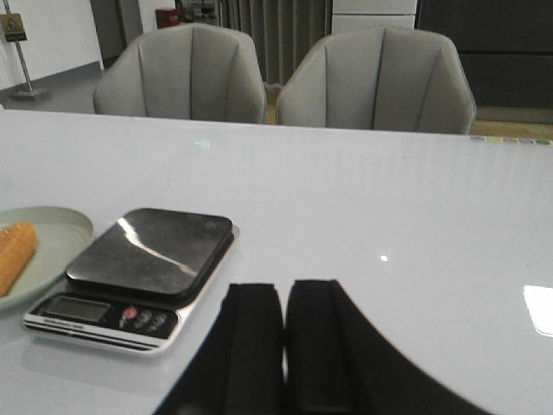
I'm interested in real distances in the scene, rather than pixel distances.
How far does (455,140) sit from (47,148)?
0.785 meters

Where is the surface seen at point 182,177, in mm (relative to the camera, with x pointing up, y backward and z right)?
(32, -699, -150)

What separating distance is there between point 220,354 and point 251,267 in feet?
1.339

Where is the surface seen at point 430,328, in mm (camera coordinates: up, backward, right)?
(-124, -404, 148)

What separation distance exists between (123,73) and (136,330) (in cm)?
99.0

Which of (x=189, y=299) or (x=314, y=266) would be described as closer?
(x=189, y=299)

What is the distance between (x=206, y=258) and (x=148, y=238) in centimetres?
8.0

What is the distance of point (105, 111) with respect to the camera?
1.180m

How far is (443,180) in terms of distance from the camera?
2.214 feet

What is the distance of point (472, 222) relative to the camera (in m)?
0.565

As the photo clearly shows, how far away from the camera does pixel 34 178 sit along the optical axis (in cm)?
70.5

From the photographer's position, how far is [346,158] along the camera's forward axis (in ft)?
2.489

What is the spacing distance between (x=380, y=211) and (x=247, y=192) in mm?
200

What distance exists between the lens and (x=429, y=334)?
1.308ft

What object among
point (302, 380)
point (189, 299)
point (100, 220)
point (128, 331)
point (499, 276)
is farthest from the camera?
point (100, 220)

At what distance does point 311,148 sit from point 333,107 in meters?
0.389

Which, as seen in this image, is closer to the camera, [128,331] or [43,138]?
[128,331]

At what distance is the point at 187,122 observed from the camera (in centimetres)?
95.3

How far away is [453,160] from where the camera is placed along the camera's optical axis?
0.740 meters

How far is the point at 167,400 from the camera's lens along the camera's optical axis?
68 millimetres

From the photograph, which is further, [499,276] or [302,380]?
[499,276]

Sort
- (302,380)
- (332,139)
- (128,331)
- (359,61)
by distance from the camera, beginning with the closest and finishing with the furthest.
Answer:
(302,380), (128,331), (332,139), (359,61)

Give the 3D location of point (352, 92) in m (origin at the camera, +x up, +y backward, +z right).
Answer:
(0.279, -1.140, 0.211)
